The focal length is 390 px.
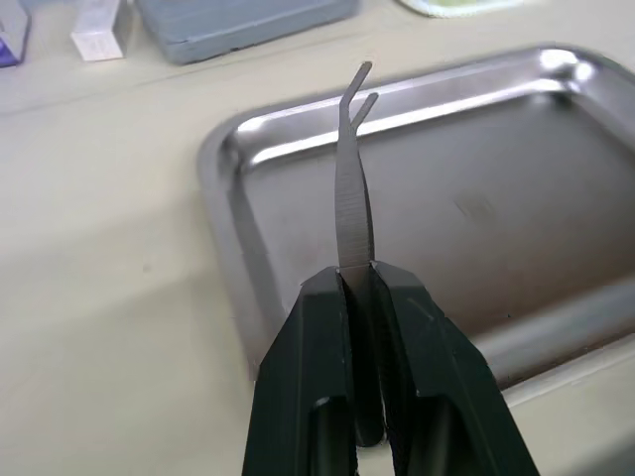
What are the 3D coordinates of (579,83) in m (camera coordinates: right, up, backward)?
(0.206, 0.122, -0.306)

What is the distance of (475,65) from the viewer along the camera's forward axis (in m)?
0.299

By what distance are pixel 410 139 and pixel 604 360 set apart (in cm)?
18.1

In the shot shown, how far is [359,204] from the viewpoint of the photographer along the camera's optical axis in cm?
10.3

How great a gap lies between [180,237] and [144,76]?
8.34 inches

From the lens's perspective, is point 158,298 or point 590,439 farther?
point 158,298

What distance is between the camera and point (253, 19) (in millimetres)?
361

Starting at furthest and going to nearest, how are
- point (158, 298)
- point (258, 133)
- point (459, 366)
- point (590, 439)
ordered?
point (258, 133), point (158, 298), point (590, 439), point (459, 366)

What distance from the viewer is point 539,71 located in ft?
1.018

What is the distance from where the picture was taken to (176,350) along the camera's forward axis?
0.192 metres

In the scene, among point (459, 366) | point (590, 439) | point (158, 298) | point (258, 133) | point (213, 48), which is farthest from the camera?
point (213, 48)

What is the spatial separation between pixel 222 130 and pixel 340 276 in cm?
21.2

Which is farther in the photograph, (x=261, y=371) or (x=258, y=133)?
(x=258, y=133)

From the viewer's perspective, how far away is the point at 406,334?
2.60 inches

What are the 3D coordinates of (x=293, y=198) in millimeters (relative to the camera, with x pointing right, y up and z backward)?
(-17, 25, -256)

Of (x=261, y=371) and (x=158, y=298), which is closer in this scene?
(x=261, y=371)

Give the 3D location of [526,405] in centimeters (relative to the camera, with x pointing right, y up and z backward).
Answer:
(9.1, -7.4, -17.0)

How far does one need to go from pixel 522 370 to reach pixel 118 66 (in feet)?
1.373

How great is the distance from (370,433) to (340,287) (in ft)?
0.100

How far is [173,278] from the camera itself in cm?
22.0

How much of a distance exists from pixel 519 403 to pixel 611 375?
0.155ft

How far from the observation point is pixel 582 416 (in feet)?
0.550

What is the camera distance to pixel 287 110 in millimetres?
274
